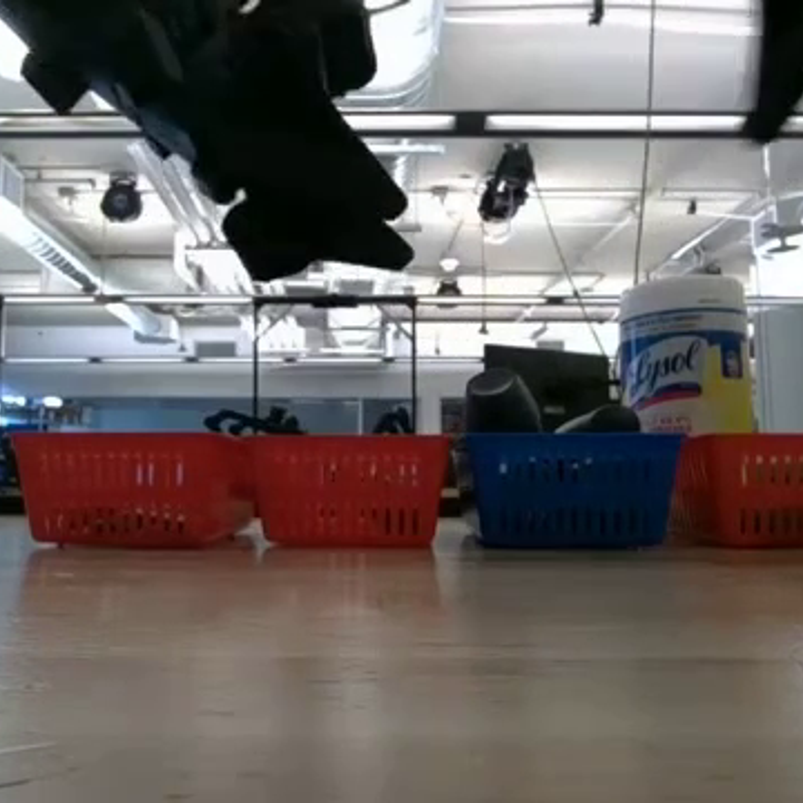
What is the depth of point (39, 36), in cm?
39.3
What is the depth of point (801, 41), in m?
0.289
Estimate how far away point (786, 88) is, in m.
0.298
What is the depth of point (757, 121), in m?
0.312
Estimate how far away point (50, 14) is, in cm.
38.0
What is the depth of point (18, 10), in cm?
37.1
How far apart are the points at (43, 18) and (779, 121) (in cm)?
35.8
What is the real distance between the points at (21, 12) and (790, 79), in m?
0.362
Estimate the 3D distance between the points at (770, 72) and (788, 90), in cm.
1.3
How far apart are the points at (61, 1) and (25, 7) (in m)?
0.018
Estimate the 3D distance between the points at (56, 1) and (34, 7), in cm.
1.2
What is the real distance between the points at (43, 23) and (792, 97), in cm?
36.1
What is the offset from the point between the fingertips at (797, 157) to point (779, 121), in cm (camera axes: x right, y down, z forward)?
-2.1, -0.8, -2.1
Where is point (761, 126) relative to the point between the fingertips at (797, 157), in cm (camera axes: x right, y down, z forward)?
-2.6, -0.7, -1.7
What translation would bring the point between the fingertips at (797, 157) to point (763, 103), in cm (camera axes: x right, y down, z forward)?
-2.7, -1.6, -2.0
